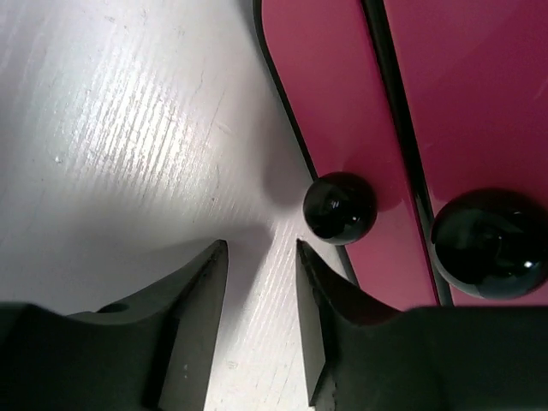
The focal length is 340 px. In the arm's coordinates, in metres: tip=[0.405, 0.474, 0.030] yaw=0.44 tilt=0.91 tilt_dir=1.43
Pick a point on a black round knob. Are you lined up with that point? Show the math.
Black round knob: at (339, 207)
Where the gripper would land, going straight down: (250, 243)
Error right in the image: about 0.009 m
Error up in the image: about 0.022 m
Image right, in the arm's axes = (cos(yaw), sin(yaw)) = (cos(0.44), sin(0.44)) = (0.905, 0.426)
Image up, in the arm's axes = (-sin(yaw), cos(yaw)) = (-0.426, 0.905)
Move = error right * image right + error up * image up = 0.009 * (0.905, 0.426) + 0.022 * (-0.426, 0.905) = (-0.001, 0.024) m
New position = tip + move = (0.405, 0.474) + (-0.001, 0.024) = (0.404, 0.498) m
Distance to move = sqrt((-0.001)^2 + 0.024^2) = 0.024 m
Lined up (within 0.02 m)? 0.024 >= 0.02, so no
